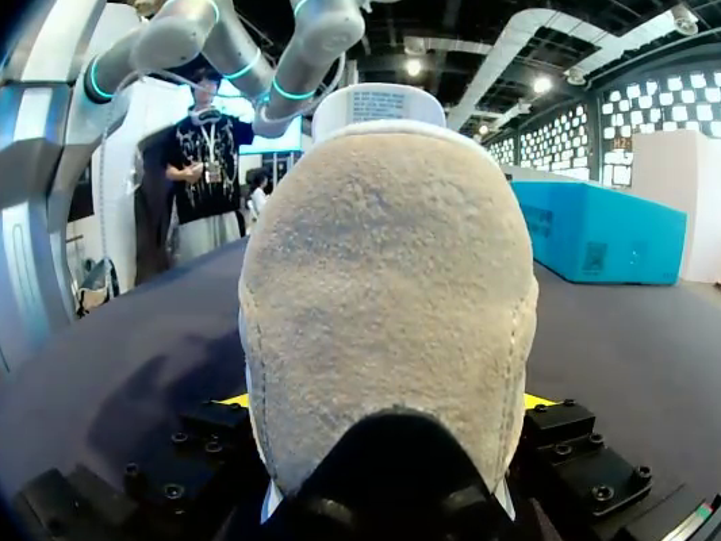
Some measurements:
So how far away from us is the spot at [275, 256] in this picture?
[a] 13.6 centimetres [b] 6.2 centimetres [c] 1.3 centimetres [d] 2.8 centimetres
[b] 6.2 centimetres
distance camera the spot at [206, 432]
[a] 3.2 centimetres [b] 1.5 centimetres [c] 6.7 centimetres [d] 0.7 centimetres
[c] 6.7 centimetres
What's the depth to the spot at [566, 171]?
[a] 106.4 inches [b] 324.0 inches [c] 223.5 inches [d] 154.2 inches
[c] 223.5 inches
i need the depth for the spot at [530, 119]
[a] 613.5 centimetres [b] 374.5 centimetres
[a] 613.5 centimetres
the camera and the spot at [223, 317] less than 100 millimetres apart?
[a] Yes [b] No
[b] No
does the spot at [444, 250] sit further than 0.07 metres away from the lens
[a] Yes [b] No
[b] No
